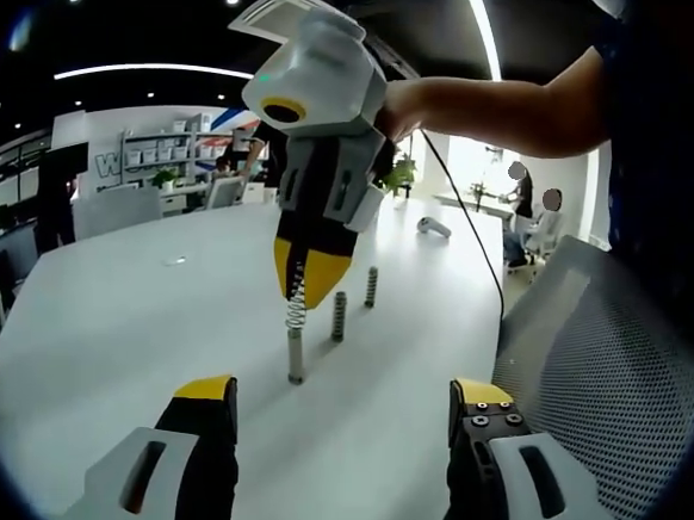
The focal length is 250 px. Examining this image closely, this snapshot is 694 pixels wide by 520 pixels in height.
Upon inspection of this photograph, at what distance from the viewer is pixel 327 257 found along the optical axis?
16.8 cm

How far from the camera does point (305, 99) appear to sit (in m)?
0.114

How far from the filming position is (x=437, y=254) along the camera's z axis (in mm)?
634

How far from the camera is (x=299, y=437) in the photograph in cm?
15.9

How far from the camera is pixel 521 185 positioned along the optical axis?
3153mm

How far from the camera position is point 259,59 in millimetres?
3084

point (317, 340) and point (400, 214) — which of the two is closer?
point (317, 340)

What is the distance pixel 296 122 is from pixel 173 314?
12.08 inches

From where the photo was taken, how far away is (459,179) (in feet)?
14.622

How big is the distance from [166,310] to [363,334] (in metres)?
0.283

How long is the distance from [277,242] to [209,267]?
13.48 inches

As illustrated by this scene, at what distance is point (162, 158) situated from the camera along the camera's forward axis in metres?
3.776

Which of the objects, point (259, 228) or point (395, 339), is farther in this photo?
point (259, 228)

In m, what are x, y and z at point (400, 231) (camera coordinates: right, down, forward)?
(0.180, -0.096, 0.845)

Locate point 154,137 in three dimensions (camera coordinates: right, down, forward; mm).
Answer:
(-3922, -2504, 3568)

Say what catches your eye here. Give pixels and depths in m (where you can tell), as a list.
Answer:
- spring (296,309): 0.188 m
- mesh chair (593,328)

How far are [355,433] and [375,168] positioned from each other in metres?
0.198

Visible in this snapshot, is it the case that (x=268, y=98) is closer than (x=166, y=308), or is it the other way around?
(x=268, y=98)
